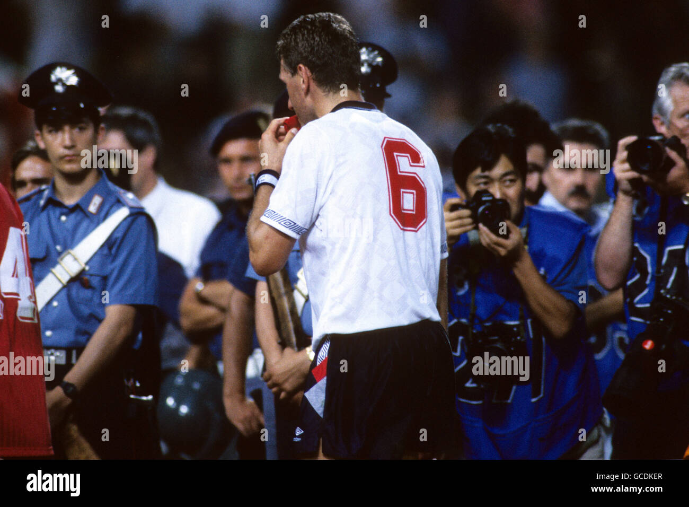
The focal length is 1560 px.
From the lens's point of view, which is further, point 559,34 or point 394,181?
point 559,34

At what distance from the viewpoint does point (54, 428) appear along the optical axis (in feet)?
18.9

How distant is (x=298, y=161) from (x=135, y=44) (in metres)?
6.81

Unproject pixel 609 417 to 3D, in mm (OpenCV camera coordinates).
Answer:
(1145, 709, 6727)

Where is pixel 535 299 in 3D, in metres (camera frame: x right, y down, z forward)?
(0.71, 0.17, 5.77)

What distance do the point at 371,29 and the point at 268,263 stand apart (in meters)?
6.42

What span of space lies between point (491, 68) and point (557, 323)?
5256 mm

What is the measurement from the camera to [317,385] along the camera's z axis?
14.7 ft

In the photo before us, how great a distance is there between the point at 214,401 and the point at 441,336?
286 cm

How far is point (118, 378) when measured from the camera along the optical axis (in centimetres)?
612

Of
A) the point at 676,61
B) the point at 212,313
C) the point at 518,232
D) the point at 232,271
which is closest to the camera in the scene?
the point at 518,232

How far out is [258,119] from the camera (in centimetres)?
797

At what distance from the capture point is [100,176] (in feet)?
21.2

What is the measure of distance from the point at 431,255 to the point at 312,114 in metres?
0.61

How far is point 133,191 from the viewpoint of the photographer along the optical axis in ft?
30.2

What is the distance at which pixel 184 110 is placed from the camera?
11.4 meters

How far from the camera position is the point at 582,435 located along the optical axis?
19.1ft

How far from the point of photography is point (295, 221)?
4371 millimetres

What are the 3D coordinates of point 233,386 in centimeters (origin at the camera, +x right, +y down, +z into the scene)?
(-48, 57, 671)

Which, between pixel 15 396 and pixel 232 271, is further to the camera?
pixel 232 271

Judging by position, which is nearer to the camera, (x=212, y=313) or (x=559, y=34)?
(x=212, y=313)

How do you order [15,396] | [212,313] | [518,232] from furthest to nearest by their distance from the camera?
[212,313]
[518,232]
[15,396]

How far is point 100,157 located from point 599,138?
9.60 feet
